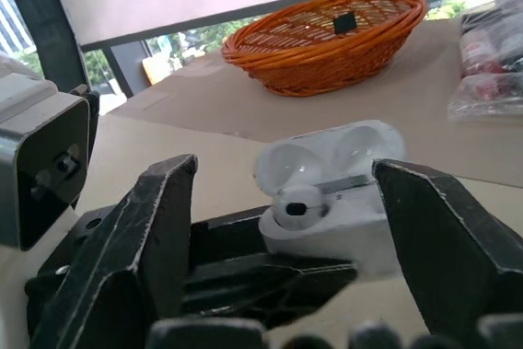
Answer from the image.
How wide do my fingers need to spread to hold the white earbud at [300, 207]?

1.7 cm

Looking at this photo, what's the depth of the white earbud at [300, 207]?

11.4 cm

